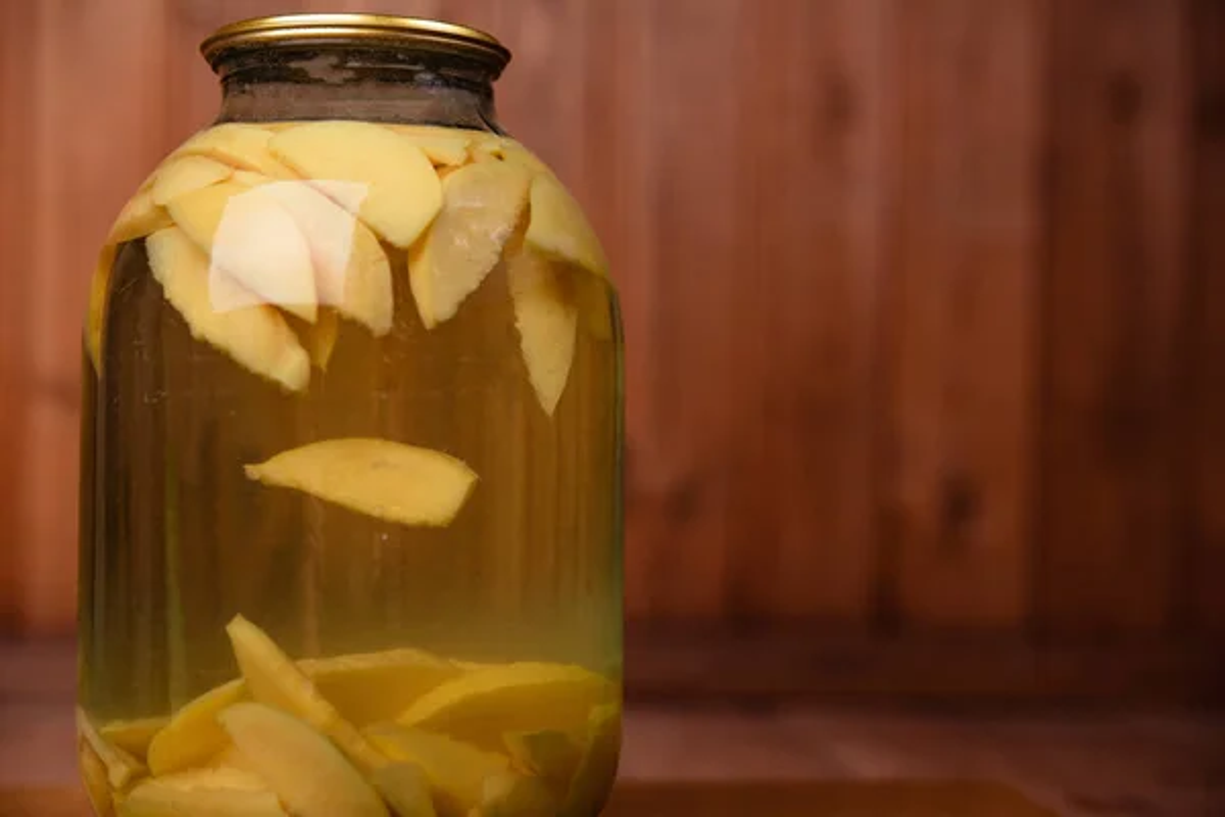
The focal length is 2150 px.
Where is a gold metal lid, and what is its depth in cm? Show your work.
Pixel: (356, 35)
Edge pixels: (201, 43), (507, 52)
Size in the image = √((507 − 201)² + (52 − 43)²) = 306 px
Physical size ≈ 8.7 cm
Distance = focal length × physical size ÷ size in the image = 2150 × 8.7 ÷ 306 = 61.1 cm
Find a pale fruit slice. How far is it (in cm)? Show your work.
Pixel: (374, 478)
Edge pixels: (246, 466), (470, 491)
Size in the image = √((470 − 246)² + (491 − 466)²) = 225 px
Physical size ≈ 6.2 cm
Distance = focal length × physical size ÷ size in the image = 2150 × 6.2 ÷ 225 = 59.2 cm
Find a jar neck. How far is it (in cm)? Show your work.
Pixel: (358, 86)
Edge pixels: (221, 82), (493, 92)
Size in the image = √((493 − 221)² + (92 − 82)²) = 272 px
Physical size ≈ 7.9 cm
Distance = focal length × physical size ÷ size in the image = 2150 × 7.9 ÷ 272 = 62.4 cm
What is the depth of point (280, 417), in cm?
59.0
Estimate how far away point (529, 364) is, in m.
0.61
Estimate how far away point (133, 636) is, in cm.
61.1
